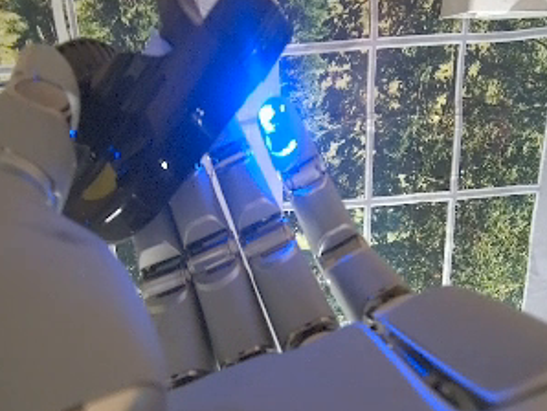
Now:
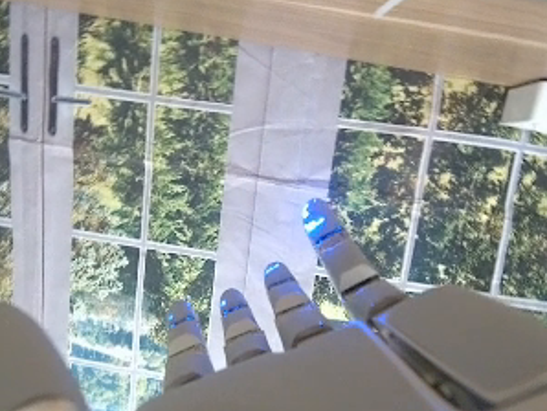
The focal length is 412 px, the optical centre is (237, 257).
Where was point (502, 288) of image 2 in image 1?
[460, 183]
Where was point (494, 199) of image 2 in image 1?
[443, 97]
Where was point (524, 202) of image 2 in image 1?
[472, 94]
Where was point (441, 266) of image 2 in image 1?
[401, 176]
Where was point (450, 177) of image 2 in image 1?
[398, 84]
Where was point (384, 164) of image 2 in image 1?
[332, 85]
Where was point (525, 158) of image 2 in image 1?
[468, 48]
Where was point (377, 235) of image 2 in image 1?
[336, 159]
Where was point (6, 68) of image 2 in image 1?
out of view
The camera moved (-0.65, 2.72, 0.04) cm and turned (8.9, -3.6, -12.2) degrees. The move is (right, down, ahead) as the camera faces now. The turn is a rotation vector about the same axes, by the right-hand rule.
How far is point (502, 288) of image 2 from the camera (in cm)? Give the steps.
In image 1: (460, 183)
Lens distortion: small, but non-square pixels can throw off triangulation
Depth: about 59.3 cm
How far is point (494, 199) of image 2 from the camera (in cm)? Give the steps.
In image 1: (443, 97)
Lens distortion: small, but non-square pixels can throw off triangulation
Depth: about 57.6 cm
